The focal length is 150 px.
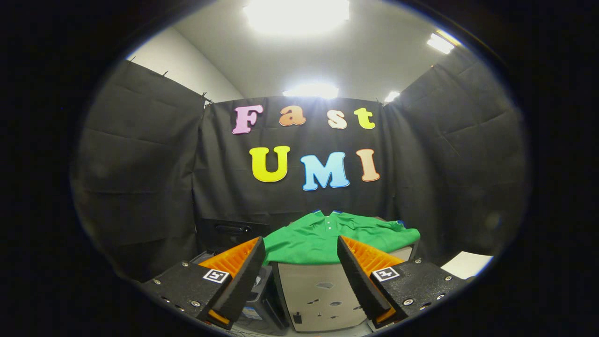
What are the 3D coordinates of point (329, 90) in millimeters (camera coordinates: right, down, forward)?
(522, -1977, 2673)

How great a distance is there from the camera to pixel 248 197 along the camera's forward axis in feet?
3.54

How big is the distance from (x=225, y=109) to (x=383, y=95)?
10.275 ft

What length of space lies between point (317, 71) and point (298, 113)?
5.602 ft

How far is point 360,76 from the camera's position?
213.9 centimetres

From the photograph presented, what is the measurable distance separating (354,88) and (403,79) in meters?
1.10

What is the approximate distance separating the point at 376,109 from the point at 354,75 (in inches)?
63.87

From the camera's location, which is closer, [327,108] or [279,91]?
[327,108]

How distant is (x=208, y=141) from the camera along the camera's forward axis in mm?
1064

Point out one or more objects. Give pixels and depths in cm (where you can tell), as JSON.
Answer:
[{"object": "beige box-like cabinet", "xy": [318, 290]}, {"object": "green polo shirt", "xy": [323, 236], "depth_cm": 40.6}, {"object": "raised dark lid", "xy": [231, 231], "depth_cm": 56.7}]

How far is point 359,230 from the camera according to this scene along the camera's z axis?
0.39 m

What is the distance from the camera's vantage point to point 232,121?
3.902 feet

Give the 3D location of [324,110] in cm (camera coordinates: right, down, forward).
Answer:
(18.4, -66.7, 126.6)

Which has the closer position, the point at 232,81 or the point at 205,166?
the point at 205,166

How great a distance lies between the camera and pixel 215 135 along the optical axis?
1.12m

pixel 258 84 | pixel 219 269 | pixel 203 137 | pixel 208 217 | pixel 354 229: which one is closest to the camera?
pixel 219 269

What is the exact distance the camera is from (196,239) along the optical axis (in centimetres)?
83.5

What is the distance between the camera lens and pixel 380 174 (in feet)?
3.62
